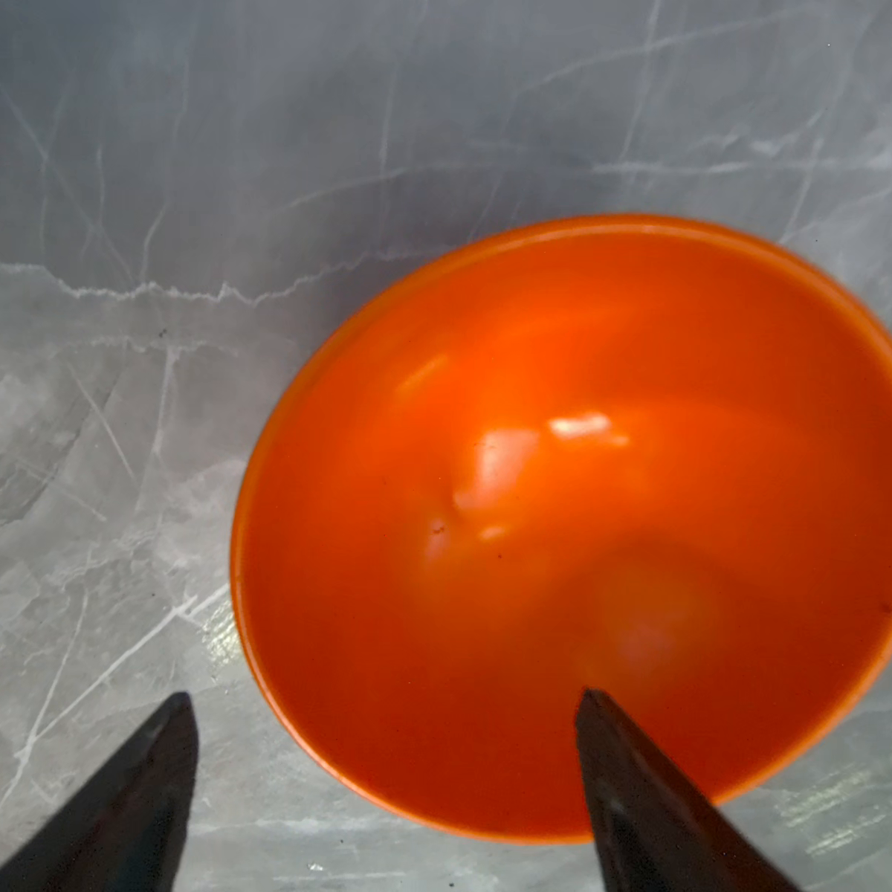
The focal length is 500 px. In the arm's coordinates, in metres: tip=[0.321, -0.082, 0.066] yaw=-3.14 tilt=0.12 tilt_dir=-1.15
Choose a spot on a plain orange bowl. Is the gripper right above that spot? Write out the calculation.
Plain orange bowl: at (586, 525)
Going straight down, the gripper lands at: (383, 654)
Gap right in the picture ≈ 0.049 m
Gap up in the picture ≈ 0.017 m
Picture right, in the arm's axes = (cos(yaw), sin(yaw)) = (cos(-3.14), sin(-3.14)) = (-1.000, -0.002)
Picture up, in the arm's axes = (-sin(yaw), cos(yaw)) = (0.002, -1.000)
Move = gap right · picture right + gap up · picture up = 0.049 · (-1.000, -0.002) + 0.017 · (0.002, -1.000) = (-0.049, -0.017) m
Goal = tip + move = (0.321, -0.082) + (-0.049, -0.017) = (0.272, -0.099) m
Distance to move = √((-0.049)² + (-0.017)²) = 0.052 m
Lined up (within 0.02 m)? 0.052 ≥ 0.02, so no
